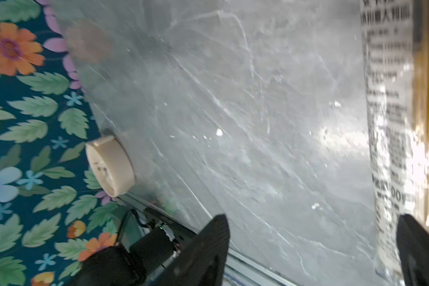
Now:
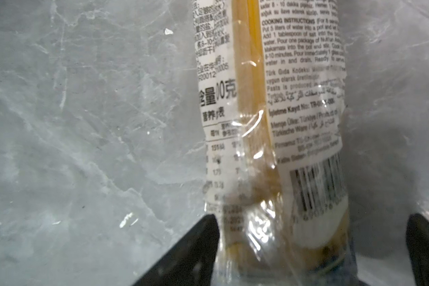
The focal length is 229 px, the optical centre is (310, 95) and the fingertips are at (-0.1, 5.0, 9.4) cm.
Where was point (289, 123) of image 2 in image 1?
out of view
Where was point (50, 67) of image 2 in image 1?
[257, 107]
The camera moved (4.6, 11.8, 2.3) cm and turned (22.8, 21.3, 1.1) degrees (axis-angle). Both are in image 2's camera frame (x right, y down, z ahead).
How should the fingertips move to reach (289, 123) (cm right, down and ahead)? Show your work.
Match in image 1: out of view, so can't triangulate
Depth by eye ≈ 9.4 cm
Right of the camera = (x − centre x) × depth ÷ focal length = (289 − 310) × 9.4 ÷ 229 = -0.9 cm
Down from the camera = (y − centre y) × depth ÷ focal length = (123 − 95) × 9.4 ÷ 229 = 1.1 cm
Offset = (right, down, depth) − fingertips = (-0.9, 1.1, 9.4) − (-0.1, 5.0, 9.4) = (-0.8, -3.9, 0.0) cm
If I closed now, would that point be between the fingertips? no
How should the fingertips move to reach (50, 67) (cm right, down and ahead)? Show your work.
Match in image 1: (257, 107)
Lens distortion: small
With the camera's turn undone = (257, 107) rotated by (-22.8, -21.3, -1.1) degrees = (139, 222)
Shift in y = 222 − 67 = 155 px
Pixels from centre = 222 − 95 = 127 px
Depth = (focal length × move down − pixels from centre × move ahead) ÷ shift = (229 × 11.8 − 127 × 2.3) ÷ 155 = (2702.2 − 292.1) ÷ 155 = 2410.1 ÷ 155 = 15.5 cm
Right of the camera ≈ -17.8 cm
Down from the camera ≈ -1.8 cm
Offset = (right, down, depth) − fingertips = (-17.8, -1.8, 15.5) − (-0.1, 5.0, 9.4) = (-17.7, -6.8, 6.1) cm
If I closed now, would that point be between the fingertips? no
